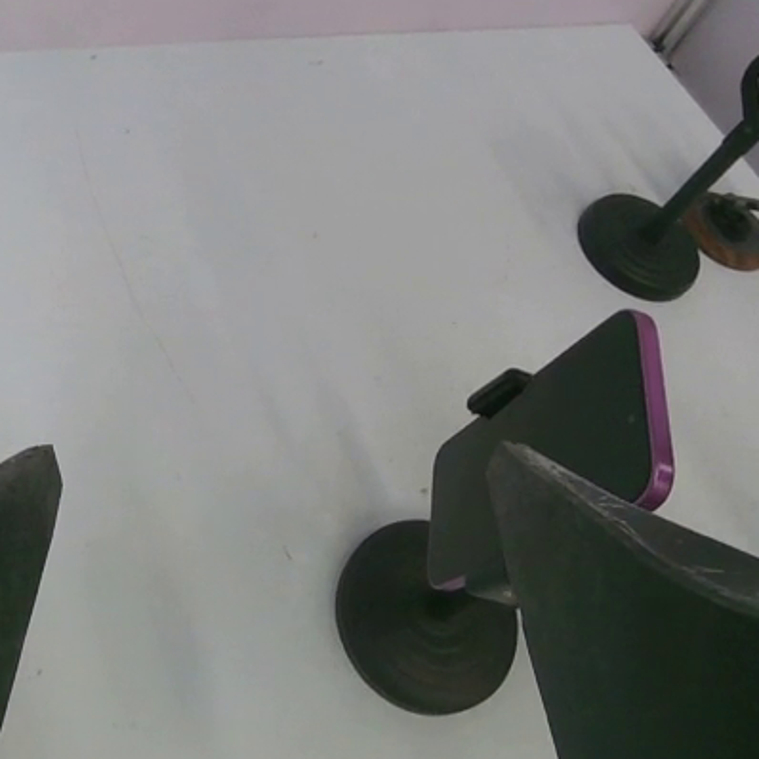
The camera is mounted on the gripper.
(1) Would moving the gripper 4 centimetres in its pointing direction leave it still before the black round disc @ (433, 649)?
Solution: yes
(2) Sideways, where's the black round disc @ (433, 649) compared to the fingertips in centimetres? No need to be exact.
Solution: right 9 centimetres
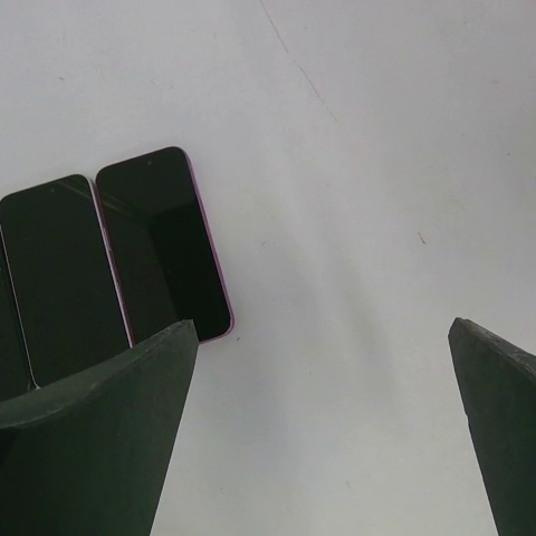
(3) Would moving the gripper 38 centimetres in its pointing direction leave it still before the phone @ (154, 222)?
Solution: no
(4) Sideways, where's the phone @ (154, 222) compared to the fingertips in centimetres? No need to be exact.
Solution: left 13 centimetres
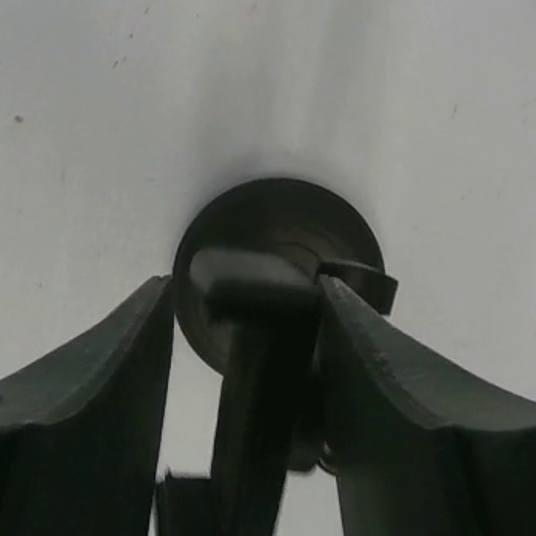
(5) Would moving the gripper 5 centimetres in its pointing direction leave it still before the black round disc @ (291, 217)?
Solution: yes
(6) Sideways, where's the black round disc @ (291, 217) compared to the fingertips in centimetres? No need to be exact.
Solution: right 2 centimetres
